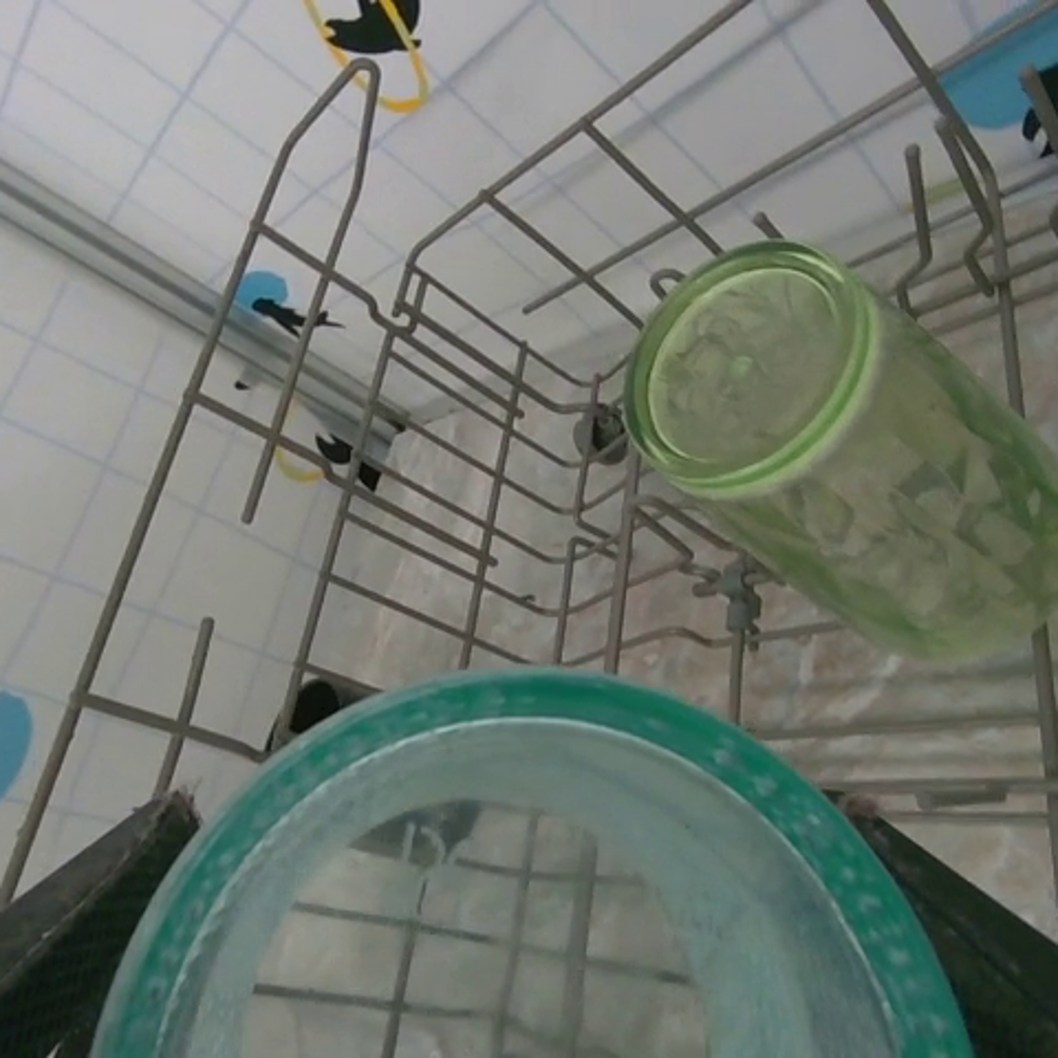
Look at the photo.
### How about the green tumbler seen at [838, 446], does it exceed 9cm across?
No.

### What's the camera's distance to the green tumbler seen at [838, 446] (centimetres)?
18.1cm.

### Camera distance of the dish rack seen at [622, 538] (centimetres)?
42.1cm.

